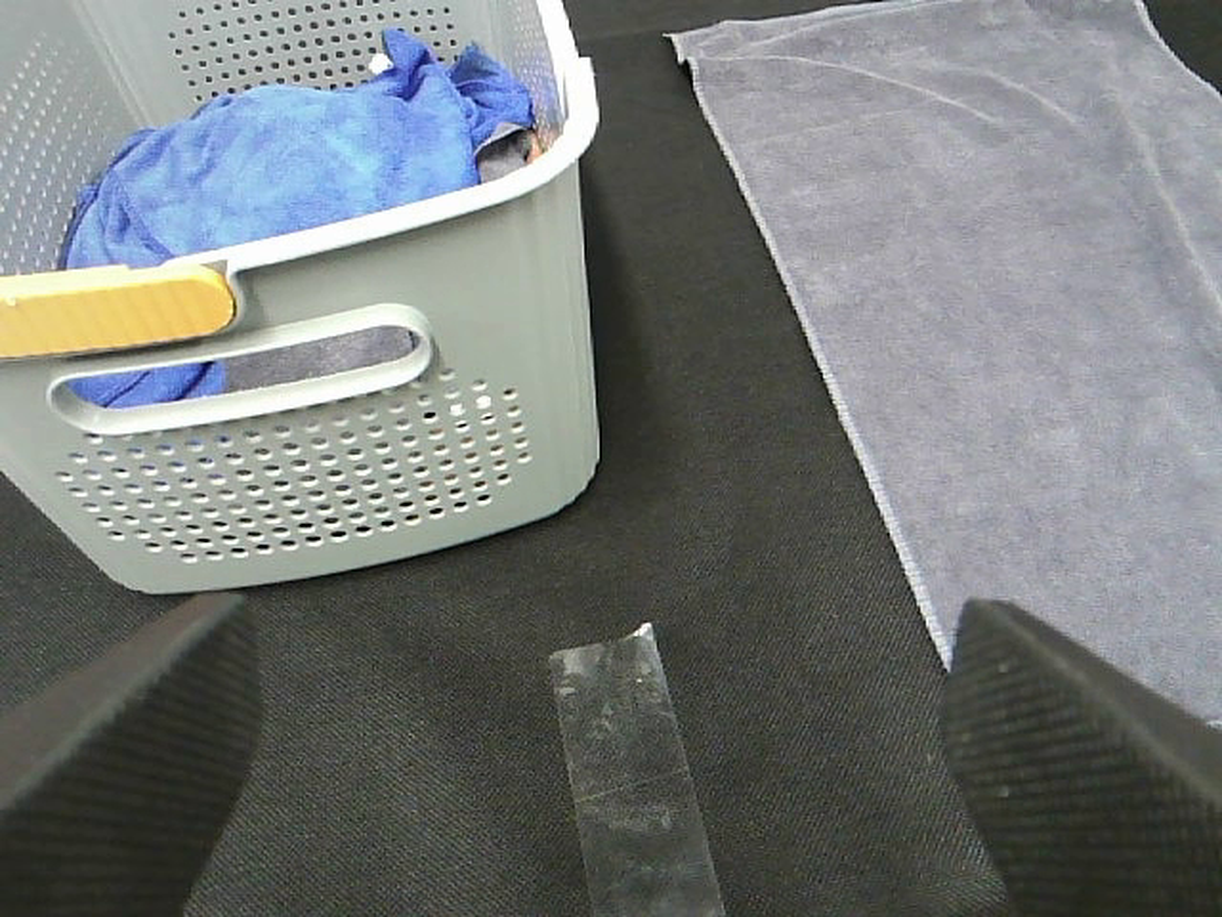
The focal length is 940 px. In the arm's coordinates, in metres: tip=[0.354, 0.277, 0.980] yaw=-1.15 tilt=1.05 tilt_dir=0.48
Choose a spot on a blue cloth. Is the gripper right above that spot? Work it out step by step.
Blue cloth: pixel (289, 155)
Where the gripper would land: below the image
Offset right in the image ≈ -0.159 m
Offset up in the image ≈ 0.319 m
Image right, in the arm's axes = (cos(yaw), sin(yaw)) = (cos(-1.15), sin(-1.15)) = (0.408, -0.913)
Image up, in the arm's axes = (-sin(yaw), cos(yaw)) = (0.913, 0.408)
Move = offset right × image right + offset up × image up = -0.159 × (0.408, -0.913) + 0.319 × (0.913, 0.408) = (0.226, 0.275) m
New position = tip + move = (0.354, 0.277) + (0.226, 0.275) = (0.580, 0.552) m
Length of the move = √(0.226² + 0.275²) = 0.356 m
Lined up (within 0.02 m)? 0.356 ≥ 0.02, so no
